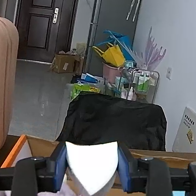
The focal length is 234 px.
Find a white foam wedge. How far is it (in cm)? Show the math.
Pixel: (91, 163)
Edge pixels: (69, 174), (115, 174)
Size in pixels = 115 - 69 = 46 px
Physical size: about 2.5 cm
Depth = focal length * physical size / size in pixels = 234 * 2.5 / 46 = 12.7 cm
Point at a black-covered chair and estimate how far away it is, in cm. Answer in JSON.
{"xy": [113, 123], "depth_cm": 116.5}
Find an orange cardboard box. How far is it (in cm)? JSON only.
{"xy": [15, 153], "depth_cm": 29.5}
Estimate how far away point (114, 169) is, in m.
0.120
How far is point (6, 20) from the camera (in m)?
0.357
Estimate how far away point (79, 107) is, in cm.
114.9
